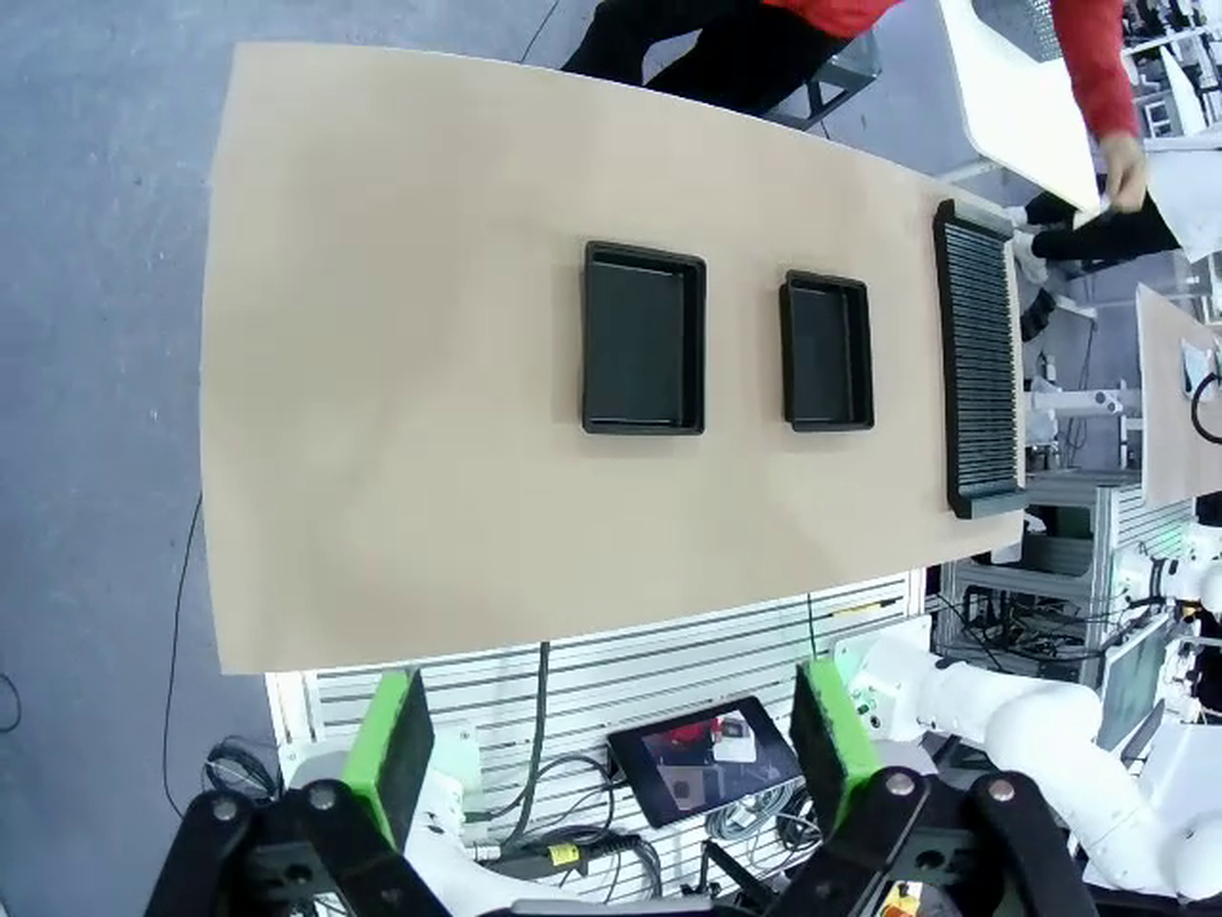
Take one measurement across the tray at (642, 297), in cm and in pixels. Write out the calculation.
Actual size ≈ 18.8 cm
Edges: (642, 432), (644, 249)
Size in the image = √((644 - 642)² + (432 - 249)²) = 183 px
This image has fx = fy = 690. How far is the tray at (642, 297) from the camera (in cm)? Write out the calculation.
Depth = focal length · actual size / size in the image = 690 · 18.8 / 183 = 70.9 cm
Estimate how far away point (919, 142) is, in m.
2.238
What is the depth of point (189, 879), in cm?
7.4
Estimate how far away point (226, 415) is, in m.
0.530
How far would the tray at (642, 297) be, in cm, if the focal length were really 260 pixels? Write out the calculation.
Depth = focal length · actual size / size in the image = 260 · 18.8 / 183 = 26.7 cm
